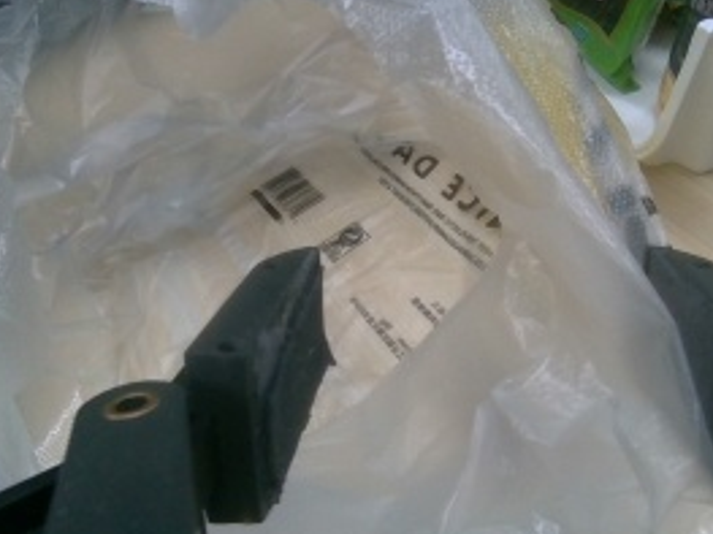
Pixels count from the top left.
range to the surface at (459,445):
20.5 centimeters
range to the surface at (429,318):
24.4 centimeters
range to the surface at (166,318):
26.9 centimeters
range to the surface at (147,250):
29.3 centimeters
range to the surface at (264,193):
30.9 centimeters
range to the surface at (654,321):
8.8 centimeters
